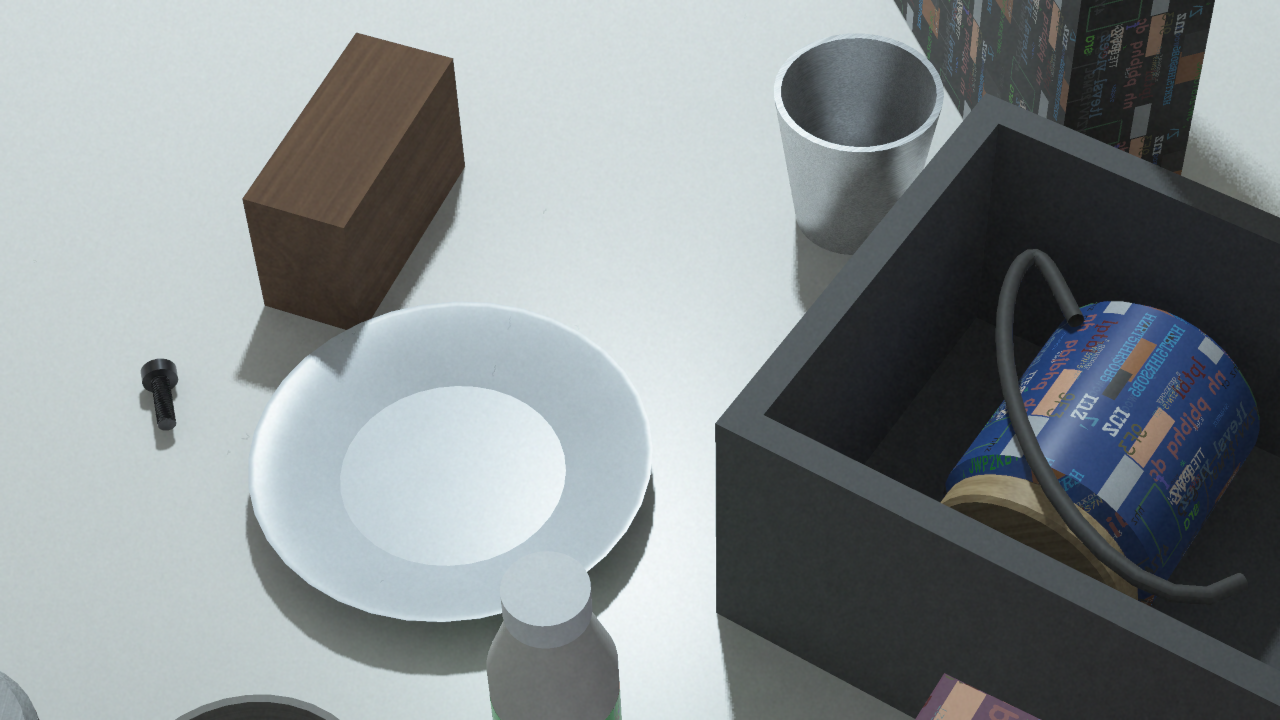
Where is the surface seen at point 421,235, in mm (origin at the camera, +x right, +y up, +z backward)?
(-97, 56, -1146)

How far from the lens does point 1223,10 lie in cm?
122.8

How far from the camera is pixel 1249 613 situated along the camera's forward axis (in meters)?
1.003

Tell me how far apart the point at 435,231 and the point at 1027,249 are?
26.8 cm

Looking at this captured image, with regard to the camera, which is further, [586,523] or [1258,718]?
[586,523]

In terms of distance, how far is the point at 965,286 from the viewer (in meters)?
1.070

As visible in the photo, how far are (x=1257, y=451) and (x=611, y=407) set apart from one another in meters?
0.266

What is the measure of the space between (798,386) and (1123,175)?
0.161m

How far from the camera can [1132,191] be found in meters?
0.996

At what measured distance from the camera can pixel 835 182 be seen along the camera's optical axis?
1.090 metres

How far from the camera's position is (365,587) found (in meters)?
1.008

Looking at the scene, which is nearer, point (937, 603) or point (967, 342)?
point (937, 603)

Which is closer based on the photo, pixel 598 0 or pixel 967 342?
pixel 967 342

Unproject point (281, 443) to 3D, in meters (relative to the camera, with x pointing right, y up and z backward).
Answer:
(-0.147, -0.034, -1.055)

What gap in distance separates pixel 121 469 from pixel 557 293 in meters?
0.202

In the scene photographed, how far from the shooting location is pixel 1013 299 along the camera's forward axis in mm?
1001

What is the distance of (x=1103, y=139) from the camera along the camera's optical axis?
1080 millimetres

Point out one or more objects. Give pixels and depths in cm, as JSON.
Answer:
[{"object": "block", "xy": [356, 182], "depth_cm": 107.5}, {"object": "plate", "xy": [447, 457], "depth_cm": 106.1}]
